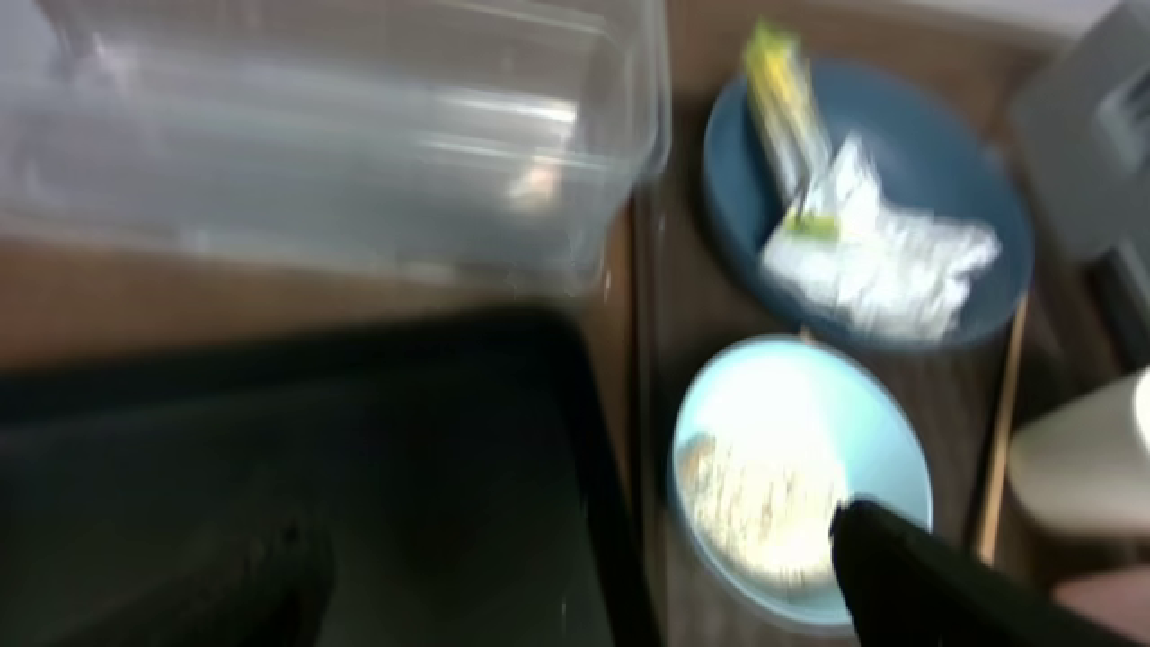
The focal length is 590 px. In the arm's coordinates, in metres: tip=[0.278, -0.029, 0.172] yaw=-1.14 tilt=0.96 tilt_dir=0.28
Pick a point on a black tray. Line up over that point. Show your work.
Black tray: at (414, 434)
Going straight down, the gripper lands at: (488, 594)
Gap right in the picture ≈ -0.040 m
Gap up in the picture ≈ 0.067 m
Picture right, in the arm's axes = (cos(yaw), sin(yaw)) = (cos(-1.14), sin(-1.14)) = (0.418, -0.909)
Picture up, in the arm's axes = (-sin(yaw), cos(yaw)) = (0.909, 0.418)
Move = gap right × picture right + gap up × picture up = -0.040 × (0.418, -0.909) + 0.067 × (0.909, 0.418) = (0.044, 0.064) m
Target = tip + move = (0.278, -0.029) + (0.044, 0.064) = (0.322, 0.035) m
Length of the move = √(0.044² + 0.064²) = 0.078 m
Lined up before the move (within 0.02 m)? 0.078 ≥ 0.02, so no
